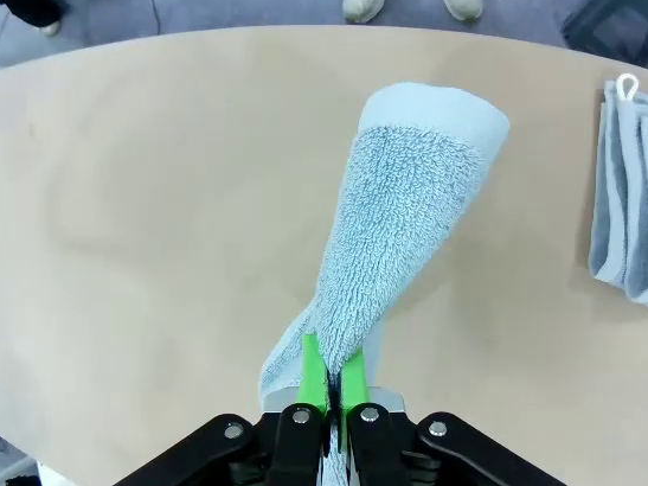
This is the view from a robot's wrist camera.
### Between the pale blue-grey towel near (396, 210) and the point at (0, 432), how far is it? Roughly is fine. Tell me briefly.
Approximately 758 millimetres.

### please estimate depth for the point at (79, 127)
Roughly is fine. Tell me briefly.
Estimated at 440 millimetres.

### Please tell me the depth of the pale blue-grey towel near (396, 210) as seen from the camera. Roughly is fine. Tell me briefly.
133 millimetres.

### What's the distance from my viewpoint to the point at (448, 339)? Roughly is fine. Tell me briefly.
Its depth is about 353 millimetres.

